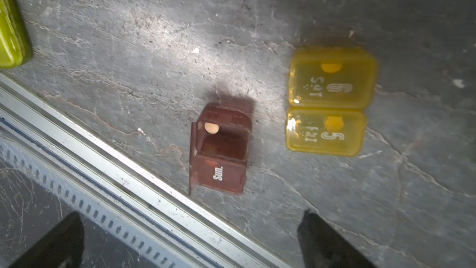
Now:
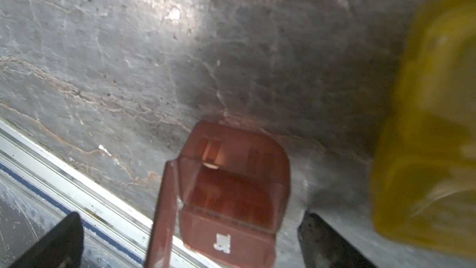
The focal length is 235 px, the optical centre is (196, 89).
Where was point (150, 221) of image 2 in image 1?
[165, 185]
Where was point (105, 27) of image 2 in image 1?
[157, 55]
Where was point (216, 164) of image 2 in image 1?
[214, 129]
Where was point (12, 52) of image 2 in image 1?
[89, 68]
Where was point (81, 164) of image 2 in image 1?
[121, 144]
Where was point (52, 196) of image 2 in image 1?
[88, 175]
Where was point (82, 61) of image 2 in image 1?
[139, 73]
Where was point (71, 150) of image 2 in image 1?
[115, 133]
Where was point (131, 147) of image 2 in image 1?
[161, 127]
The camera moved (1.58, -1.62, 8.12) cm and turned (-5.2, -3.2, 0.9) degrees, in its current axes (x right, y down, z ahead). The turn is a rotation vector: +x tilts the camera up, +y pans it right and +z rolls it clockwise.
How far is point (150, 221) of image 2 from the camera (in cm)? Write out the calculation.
Same point in image 1: (165, 185)
Lens distortion: small, but non-square pixels can throw off triangulation
Depth by eye: about 15.8 cm
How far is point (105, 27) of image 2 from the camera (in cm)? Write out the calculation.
Same point in image 1: (157, 55)
Lens distortion: small, but non-square pixels can throw off triangulation
Depth by eye: about 9.3 cm
